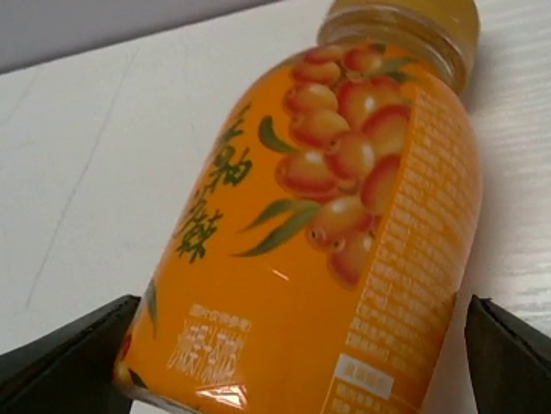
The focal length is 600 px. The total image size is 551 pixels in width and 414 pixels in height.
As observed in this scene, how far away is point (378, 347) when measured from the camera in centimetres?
10.1

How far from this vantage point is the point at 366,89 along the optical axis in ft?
0.392

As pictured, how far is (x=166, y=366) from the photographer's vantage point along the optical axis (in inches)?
3.97

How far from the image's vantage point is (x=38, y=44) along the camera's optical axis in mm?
242

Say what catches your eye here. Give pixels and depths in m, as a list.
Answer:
- orange bottle (331, 268): 0.103 m

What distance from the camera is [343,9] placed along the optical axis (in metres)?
0.144

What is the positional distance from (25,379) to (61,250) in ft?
0.430

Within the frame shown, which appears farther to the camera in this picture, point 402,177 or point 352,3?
point 352,3

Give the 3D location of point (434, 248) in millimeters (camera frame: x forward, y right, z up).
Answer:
(113, 31, -8)

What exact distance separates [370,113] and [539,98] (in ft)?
0.225

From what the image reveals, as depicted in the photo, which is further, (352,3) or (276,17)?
(276,17)

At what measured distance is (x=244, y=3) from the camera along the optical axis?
0.211 meters

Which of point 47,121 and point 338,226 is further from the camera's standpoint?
point 47,121

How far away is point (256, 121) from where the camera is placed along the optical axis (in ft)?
0.400

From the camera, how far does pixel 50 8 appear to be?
219 millimetres

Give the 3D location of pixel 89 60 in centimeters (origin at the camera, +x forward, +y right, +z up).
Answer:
(24.0, -7.1, 5.6)

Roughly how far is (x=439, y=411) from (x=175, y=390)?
81 millimetres

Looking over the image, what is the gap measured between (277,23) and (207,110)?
0.122 feet
